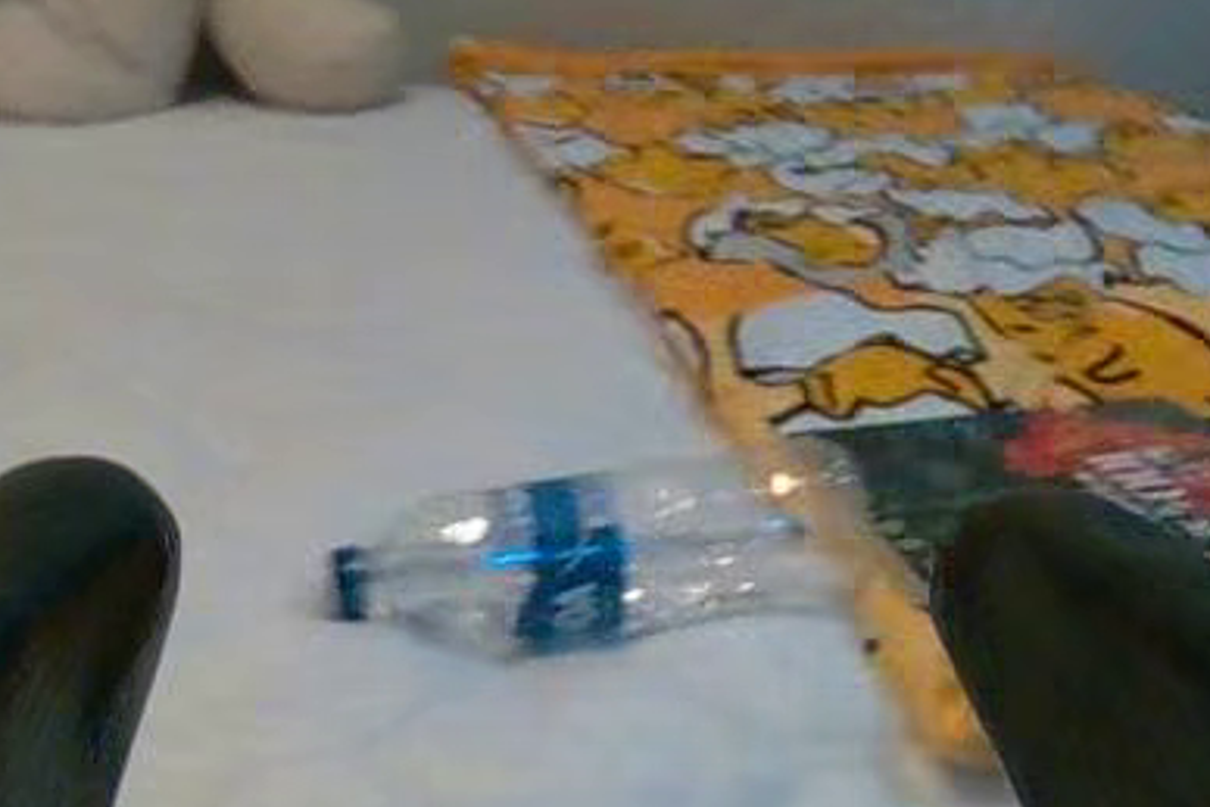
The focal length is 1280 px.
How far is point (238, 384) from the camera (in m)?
0.670
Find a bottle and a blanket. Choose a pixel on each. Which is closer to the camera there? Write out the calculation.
Bottle: at (575, 562), depth ≈ 46.6 cm
Blanket: at (862, 238), depth ≈ 86.9 cm
Compare the depths: 46.6 < 86.9
Closer: bottle
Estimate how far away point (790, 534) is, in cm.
52.8
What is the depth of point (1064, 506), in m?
0.097
